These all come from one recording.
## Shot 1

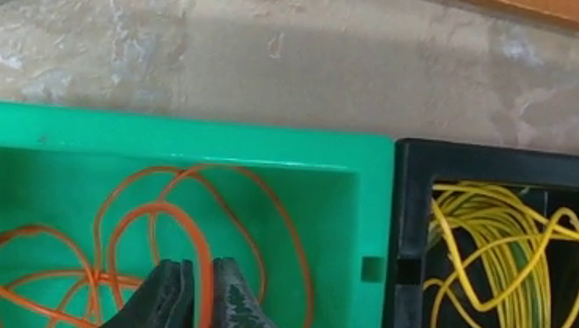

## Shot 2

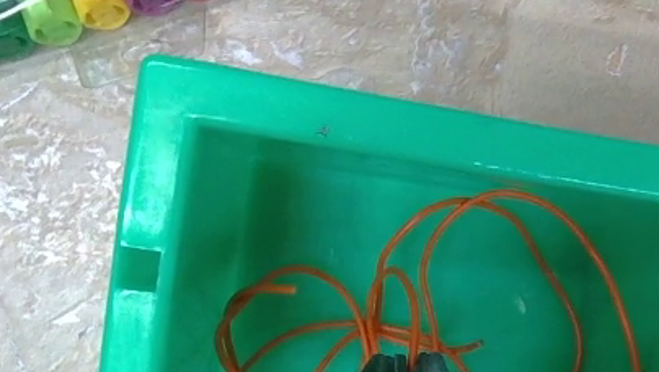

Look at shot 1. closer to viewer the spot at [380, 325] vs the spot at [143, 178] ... The spot at [380, 325].
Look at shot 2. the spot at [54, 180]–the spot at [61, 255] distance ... 0.8 inches.
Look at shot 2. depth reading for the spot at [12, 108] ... 8.0 inches.
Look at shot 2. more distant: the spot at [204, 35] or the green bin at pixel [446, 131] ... The spot at [204, 35].
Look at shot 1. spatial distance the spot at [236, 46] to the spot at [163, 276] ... 5.4 inches.
